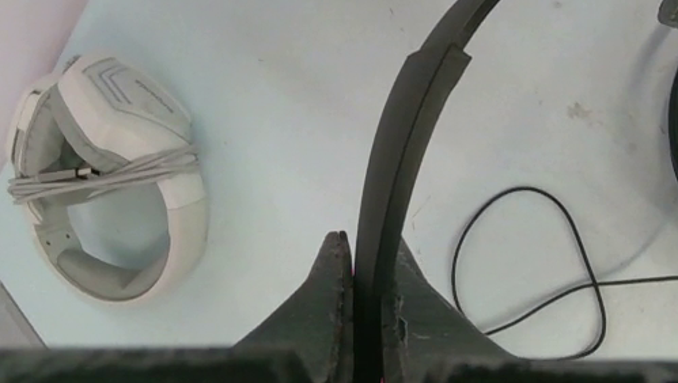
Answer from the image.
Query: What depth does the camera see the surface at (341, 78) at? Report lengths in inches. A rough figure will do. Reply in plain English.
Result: Somewhere near 18 inches.
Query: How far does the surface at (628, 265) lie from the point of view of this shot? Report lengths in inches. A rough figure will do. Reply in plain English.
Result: Roughly 14 inches.
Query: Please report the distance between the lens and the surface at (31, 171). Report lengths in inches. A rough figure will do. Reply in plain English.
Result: I'd say 19 inches.
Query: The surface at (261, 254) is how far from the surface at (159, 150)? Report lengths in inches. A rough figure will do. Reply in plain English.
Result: Around 5 inches, point to point.
